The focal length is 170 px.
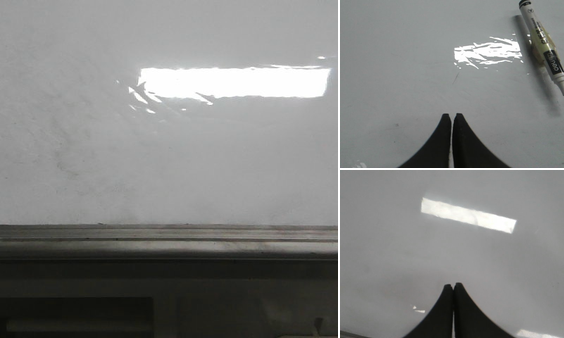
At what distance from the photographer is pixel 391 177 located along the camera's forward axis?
0.694 ft

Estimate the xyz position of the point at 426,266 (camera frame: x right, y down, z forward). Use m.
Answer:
(-0.029, 0.017, 0.186)

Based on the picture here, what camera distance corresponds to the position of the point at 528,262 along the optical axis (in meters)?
0.194

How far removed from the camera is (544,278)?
19.0cm

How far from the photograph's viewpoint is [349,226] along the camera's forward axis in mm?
192

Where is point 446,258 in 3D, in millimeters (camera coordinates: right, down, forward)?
(-8, 9, 189)

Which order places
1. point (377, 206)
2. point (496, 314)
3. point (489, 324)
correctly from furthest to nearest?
1. point (377, 206)
2. point (496, 314)
3. point (489, 324)

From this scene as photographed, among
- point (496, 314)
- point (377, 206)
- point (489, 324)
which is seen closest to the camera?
point (489, 324)

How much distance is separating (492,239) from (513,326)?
9.3cm

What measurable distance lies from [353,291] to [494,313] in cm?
14.5

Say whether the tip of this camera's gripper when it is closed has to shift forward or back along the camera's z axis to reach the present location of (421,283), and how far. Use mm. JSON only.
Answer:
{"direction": "forward", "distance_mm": 64}

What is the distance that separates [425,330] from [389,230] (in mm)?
152

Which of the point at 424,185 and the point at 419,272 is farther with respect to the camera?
the point at 424,185

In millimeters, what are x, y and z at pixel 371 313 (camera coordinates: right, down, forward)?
(-81, 62, 171)

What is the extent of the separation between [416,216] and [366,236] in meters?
0.059

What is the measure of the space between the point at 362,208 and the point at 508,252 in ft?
0.570

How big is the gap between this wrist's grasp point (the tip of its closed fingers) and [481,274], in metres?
0.075

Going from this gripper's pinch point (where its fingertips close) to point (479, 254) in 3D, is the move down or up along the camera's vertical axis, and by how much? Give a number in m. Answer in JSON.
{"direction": "up", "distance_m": 0.028}

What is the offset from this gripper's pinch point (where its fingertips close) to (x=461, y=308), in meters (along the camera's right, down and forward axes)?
(0.003, -0.004, -0.034)

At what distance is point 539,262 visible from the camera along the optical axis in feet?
0.637

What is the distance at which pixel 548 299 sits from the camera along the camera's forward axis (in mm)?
185

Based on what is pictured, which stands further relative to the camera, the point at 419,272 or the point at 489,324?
the point at 419,272

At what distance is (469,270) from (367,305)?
11.0 cm

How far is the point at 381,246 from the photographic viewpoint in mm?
188

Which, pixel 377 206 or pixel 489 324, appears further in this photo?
pixel 377 206

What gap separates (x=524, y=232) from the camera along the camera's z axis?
203 mm

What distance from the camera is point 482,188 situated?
0.215m
